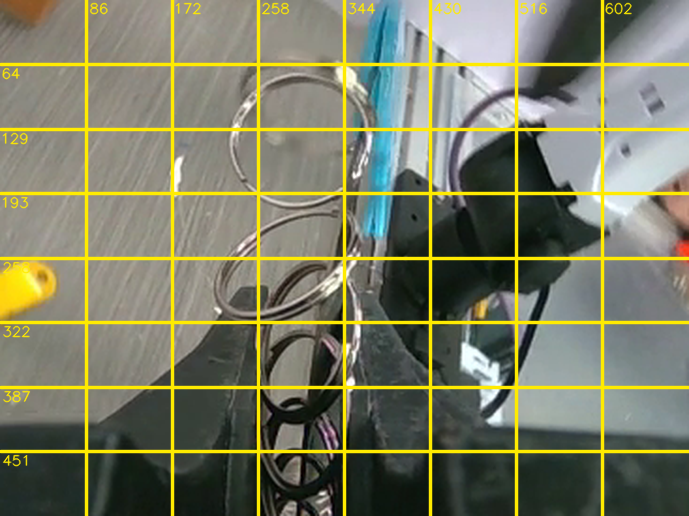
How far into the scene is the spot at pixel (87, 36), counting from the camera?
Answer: ~454 mm.
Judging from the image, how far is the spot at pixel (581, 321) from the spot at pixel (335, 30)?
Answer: ~338 mm.
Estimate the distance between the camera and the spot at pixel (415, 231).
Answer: ~556 mm.
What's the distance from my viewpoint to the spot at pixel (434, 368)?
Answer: ~501 mm.
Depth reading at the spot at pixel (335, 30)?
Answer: ~644 mm.
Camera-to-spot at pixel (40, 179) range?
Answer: ~386 mm.
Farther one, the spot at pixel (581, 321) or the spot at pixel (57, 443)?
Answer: The spot at pixel (581, 321).
